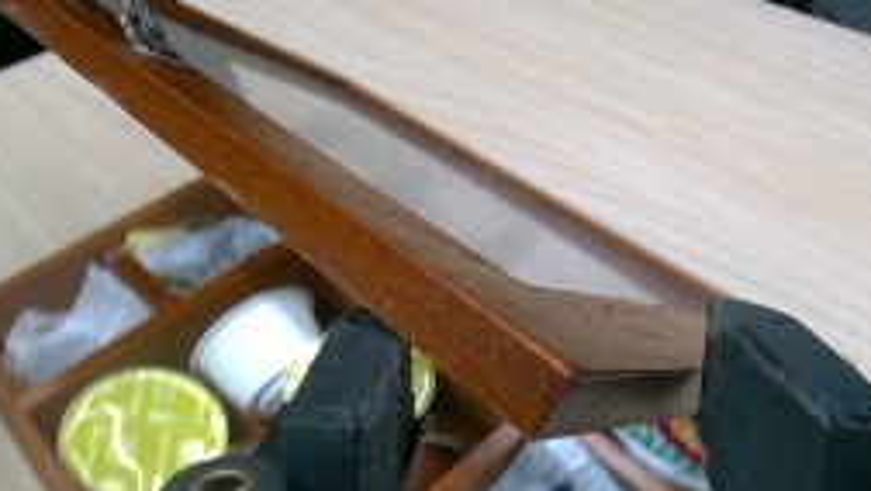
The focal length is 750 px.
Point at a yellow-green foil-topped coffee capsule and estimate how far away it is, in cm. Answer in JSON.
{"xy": [146, 427], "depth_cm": 25.8}
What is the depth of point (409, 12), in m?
0.537
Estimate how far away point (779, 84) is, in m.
0.452
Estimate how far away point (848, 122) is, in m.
0.424
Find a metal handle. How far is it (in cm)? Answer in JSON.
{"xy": [146, 36], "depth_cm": 15.7}
